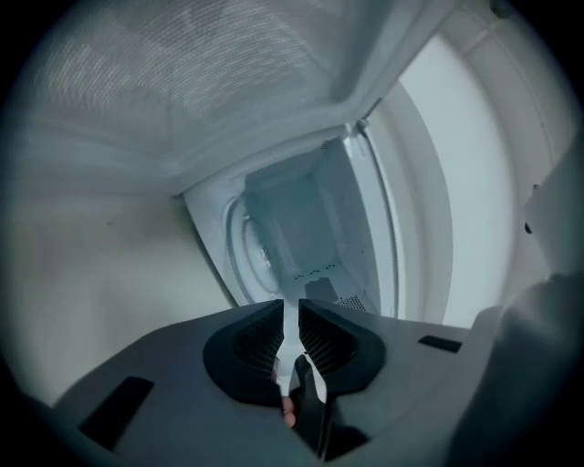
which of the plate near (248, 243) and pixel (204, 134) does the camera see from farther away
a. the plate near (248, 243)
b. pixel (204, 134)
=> a.
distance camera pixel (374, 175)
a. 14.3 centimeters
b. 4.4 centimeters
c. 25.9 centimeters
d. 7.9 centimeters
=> a.
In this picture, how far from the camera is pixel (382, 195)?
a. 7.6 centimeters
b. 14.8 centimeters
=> b.
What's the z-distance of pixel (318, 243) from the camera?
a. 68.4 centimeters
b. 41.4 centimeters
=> b.
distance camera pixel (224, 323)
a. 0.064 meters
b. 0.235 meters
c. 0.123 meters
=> a.
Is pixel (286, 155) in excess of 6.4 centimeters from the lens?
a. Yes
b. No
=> a.
